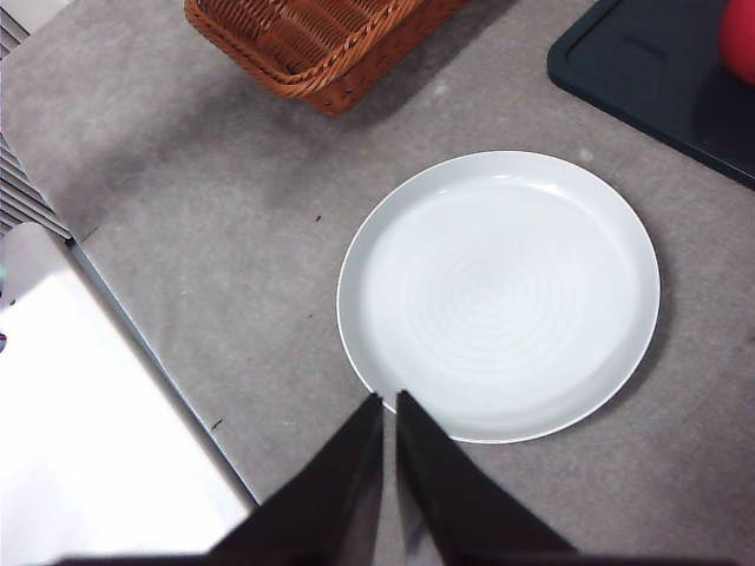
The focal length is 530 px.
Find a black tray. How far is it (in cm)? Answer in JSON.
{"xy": [638, 58], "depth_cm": 36.5}
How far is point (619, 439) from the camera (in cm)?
27.6
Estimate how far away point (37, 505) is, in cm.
35.8
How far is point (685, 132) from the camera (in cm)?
32.9
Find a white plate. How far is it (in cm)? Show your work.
Location: (499, 283)
Edges: (337, 297), (658, 297)
Size in the image = 658 - 337 = 321 px
Physical size ≈ 18.4 cm
Depth = focal length * physical size / size in the image = 530 * 18.4 / 321 = 30.4 cm
